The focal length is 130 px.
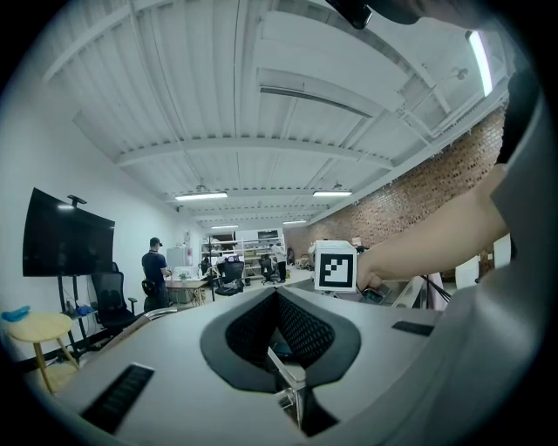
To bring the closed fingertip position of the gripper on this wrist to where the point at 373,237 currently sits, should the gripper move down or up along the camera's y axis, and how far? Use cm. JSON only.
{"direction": "down", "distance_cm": 47.8}

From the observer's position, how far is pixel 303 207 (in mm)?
4933

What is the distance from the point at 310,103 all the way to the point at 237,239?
14.565ft

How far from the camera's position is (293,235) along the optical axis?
5.43 metres

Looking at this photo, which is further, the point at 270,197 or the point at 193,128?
the point at 270,197

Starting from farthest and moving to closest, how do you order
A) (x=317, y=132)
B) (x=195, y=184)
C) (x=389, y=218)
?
1. (x=389, y=218)
2. (x=195, y=184)
3. (x=317, y=132)

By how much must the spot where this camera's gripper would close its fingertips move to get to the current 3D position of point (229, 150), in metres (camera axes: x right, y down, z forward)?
(-0.772, -1.175, 1.737)

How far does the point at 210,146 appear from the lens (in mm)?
1693

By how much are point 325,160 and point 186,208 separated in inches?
175.25

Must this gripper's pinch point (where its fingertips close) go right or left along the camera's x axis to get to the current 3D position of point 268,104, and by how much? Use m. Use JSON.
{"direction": "left", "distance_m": 0.143}

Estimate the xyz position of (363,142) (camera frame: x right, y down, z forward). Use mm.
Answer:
(1717, -1618, 2174)

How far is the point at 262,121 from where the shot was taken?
1.63m

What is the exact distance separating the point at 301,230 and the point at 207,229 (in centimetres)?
380.1

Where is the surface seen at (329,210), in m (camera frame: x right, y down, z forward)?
(2.019, -0.457, 5.071)

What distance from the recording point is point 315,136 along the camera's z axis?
2031 millimetres

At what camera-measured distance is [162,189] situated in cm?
264.3

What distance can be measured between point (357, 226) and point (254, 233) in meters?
3.84

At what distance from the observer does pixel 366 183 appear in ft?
12.69

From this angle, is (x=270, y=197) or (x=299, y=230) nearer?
(x=270, y=197)

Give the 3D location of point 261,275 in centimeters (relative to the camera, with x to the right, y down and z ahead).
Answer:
(-71.8, 221.8, 515.2)

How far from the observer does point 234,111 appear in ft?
4.50

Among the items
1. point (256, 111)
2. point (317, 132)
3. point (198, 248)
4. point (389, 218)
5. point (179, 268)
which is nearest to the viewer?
point (256, 111)

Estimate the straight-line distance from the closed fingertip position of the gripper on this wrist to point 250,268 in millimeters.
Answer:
5299

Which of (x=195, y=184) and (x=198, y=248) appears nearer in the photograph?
(x=195, y=184)

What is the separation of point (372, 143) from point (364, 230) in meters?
3.03

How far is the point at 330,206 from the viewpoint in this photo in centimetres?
521.0

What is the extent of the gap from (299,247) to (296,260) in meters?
0.54
